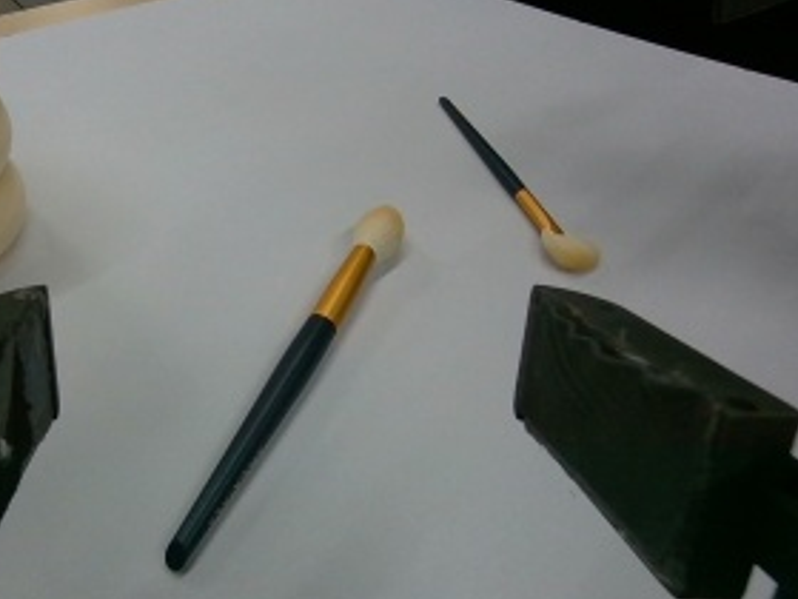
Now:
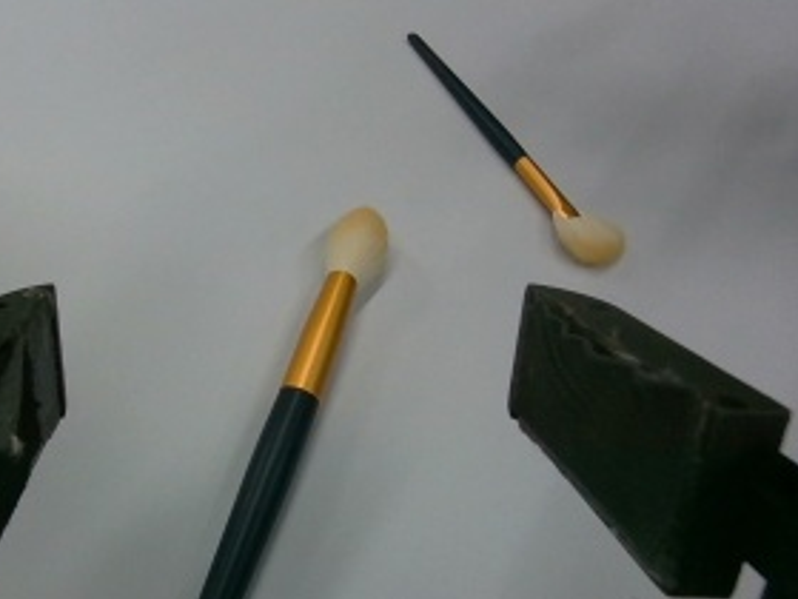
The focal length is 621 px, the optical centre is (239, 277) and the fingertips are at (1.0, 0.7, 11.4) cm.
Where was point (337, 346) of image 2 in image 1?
[355, 296]
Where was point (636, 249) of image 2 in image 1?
[610, 263]
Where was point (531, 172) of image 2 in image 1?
[528, 200]
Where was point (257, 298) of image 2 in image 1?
[296, 263]
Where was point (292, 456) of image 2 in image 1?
[307, 368]
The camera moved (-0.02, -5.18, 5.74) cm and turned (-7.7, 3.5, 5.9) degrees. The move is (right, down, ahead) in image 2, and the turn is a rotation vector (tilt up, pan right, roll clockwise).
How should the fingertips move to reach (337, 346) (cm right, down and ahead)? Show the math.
In image 1: (355, 296)
Lens distortion: small
Corrected for the turn = (355, 296) rotated by (7.7, -3.5, -5.9) degrees = (314, 203)
Parallax in y = 203 - 346 = -143 px
Pixels from centre = 203 - 277 = -74 px
Depth = (focal length * move down - pixels from centre * move ahead) / parallax = (621 * (-5.18) - (-74) * 5.74) / (-143) = (-3216.78 - (-424.76)) / (-143) = -2792.02 / (-143) = 19.5 cm
Right of the camera = (x - centre x) * depth / focal length = (337 - 239) * 19.5 / 621 = 3.1 cm
Down from the camera = (y - centre y) * depth / focal length = (346 - 277) * 19.5 / 621 = 2.2 cm
Offset = (right, down, depth) - fingertips = (3.1, 2.2, 19.5) - (1.0, 0.7, 11.4) = (2.1, 1.5, 8.1) cm
Between the fingers? no
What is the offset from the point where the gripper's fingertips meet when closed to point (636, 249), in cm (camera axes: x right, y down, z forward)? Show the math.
In image 1: (610, 263)
Lens distortion: small
Corrected for the turn = (610, 263) rotated by (7.7, -3.5, -5.9) degrees = (558, 145)
Parallax in y = 145 - 249 = -104 px
Pixels from centre = 145 - 277 = -132 px
Depth = (focal length * move down - pixels from centre * move ahead) / parallax = (621 * (-5.18) - (-132) * 5.74) / (-104) = (-3216.78 - (-757.68)) / (-104) = -2459.1 / (-104) = 23.6 cm
Right of the camera ~ 15.2 cm
Down from the camera ~ -1.1 cm
Offset = (right, down, depth) - fingertips = (15.2, -1.1, 23.6) - (1.0, 0.7, 11.4) = (14.2, -1.8, 12.2) cm
Between the fingers? no
